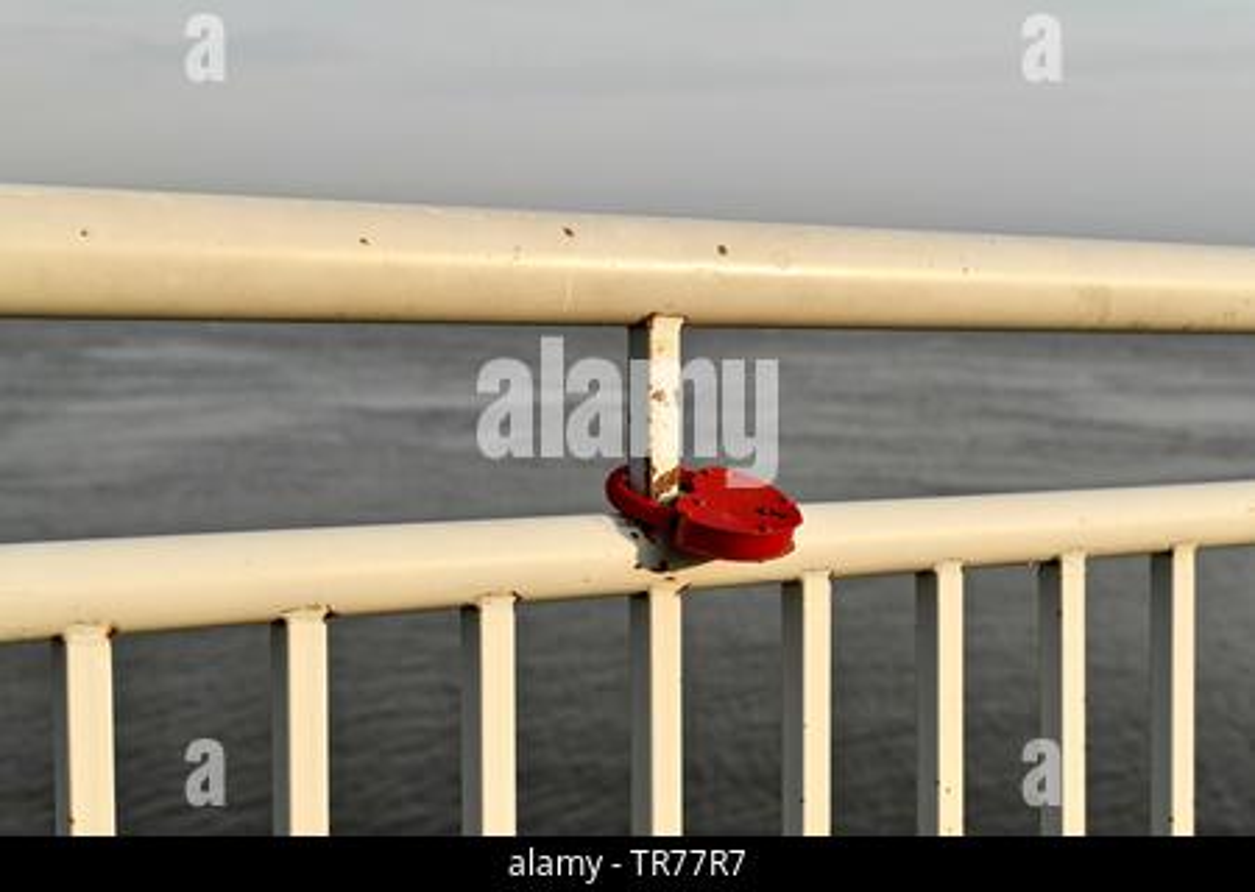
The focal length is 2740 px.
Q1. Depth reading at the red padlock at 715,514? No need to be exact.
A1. 45 inches

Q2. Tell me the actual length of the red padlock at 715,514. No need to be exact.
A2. 3 inches

